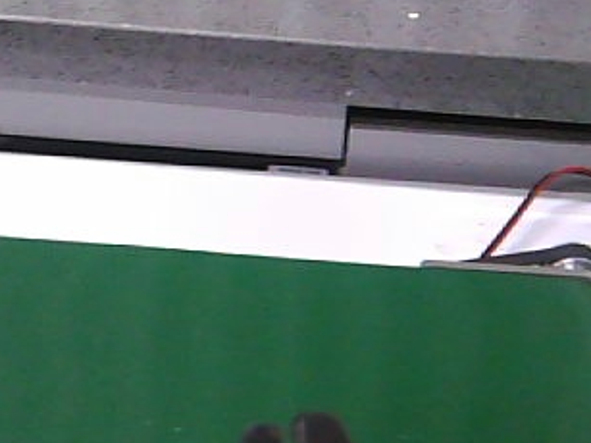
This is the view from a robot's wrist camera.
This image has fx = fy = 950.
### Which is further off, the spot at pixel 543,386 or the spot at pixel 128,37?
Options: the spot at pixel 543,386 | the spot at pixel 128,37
the spot at pixel 128,37

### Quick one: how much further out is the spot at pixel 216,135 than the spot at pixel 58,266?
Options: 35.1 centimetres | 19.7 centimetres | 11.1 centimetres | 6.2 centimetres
19.7 centimetres

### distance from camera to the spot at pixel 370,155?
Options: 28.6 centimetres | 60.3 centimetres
60.3 centimetres

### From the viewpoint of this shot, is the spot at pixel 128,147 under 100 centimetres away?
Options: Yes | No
Yes

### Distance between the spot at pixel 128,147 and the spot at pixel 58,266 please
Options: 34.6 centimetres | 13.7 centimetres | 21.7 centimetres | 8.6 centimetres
21.7 centimetres

